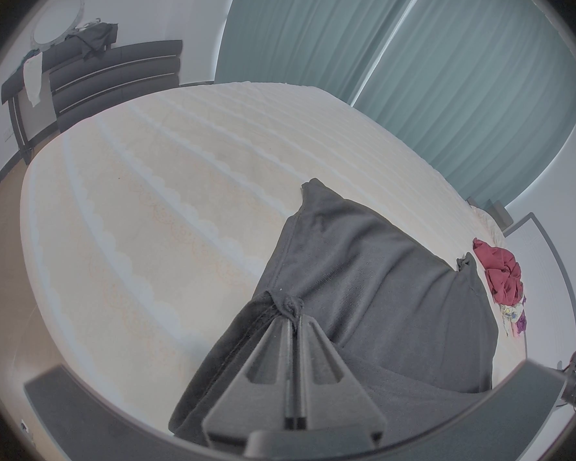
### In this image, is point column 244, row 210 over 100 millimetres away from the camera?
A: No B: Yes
B: Yes

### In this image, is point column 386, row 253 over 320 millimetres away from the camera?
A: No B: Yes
A: No

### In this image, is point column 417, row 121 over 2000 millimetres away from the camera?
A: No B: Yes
A: No

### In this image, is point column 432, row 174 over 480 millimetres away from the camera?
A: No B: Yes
B: Yes

